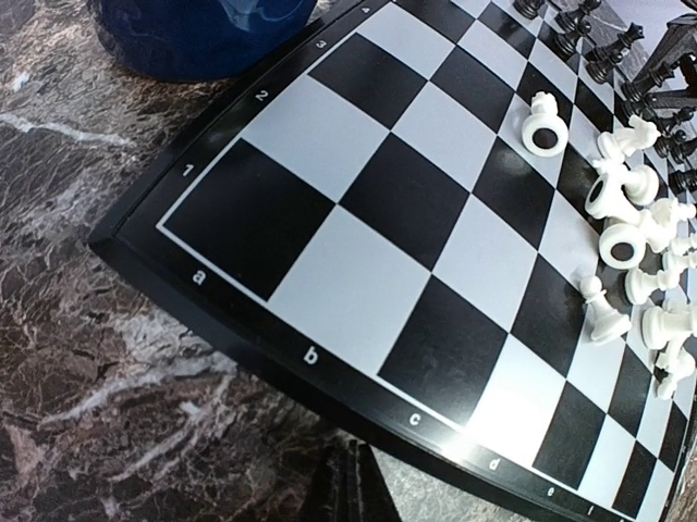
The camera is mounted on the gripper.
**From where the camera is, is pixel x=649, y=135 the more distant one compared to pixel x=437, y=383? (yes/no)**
yes

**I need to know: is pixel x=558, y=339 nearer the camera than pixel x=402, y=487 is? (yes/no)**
no

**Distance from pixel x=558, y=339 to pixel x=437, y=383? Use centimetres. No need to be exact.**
around 5 cm

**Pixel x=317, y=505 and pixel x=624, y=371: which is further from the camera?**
pixel x=624, y=371

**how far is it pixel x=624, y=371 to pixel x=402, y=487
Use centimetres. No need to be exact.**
around 11 cm

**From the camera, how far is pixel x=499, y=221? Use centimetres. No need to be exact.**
around 12 cm

